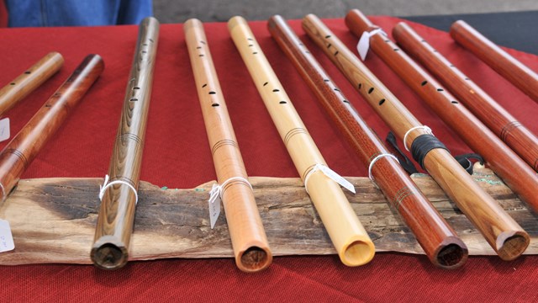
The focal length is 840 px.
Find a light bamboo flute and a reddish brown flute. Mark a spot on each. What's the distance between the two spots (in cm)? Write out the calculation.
Light bamboo flute: at (226, 158), depth ≈ 107.0 cm
Reddish brown flute: at (369, 150), depth ≈ 109.5 cm
Gap across the image ≈ 18.4 cm
Depth gap = 109.5 - 107.0 = 2.5 cm
Total distance = √(gap across the image² + depth gap²) = √(18.4² + 2.5²) = 18.6 cm
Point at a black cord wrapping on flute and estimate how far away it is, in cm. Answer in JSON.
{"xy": [424, 147], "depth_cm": 109.9}
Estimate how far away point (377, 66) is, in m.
1.46
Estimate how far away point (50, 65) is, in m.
1.36
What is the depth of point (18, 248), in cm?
98.9
